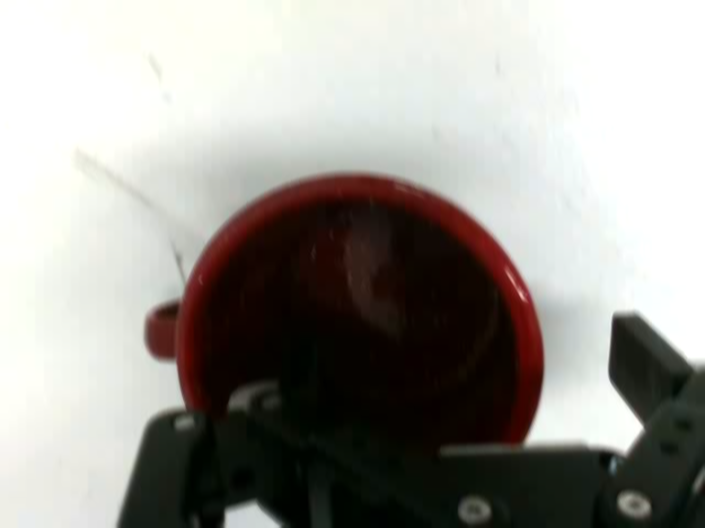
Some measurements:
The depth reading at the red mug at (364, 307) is 24.4 centimetres.
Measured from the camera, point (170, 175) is 26.6 centimetres away.
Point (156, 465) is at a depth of 11.4 centimetres.
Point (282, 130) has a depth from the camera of 25.5 centimetres.
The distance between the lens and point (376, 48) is 24.4 centimetres.
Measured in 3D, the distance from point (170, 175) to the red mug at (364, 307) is 9.5 centimetres.
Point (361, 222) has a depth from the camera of 23.5 centimetres.
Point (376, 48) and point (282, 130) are 4.6 centimetres apart.
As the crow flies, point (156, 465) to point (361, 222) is 13.5 centimetres.
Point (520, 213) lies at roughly 24.4 centimetres from the camera.
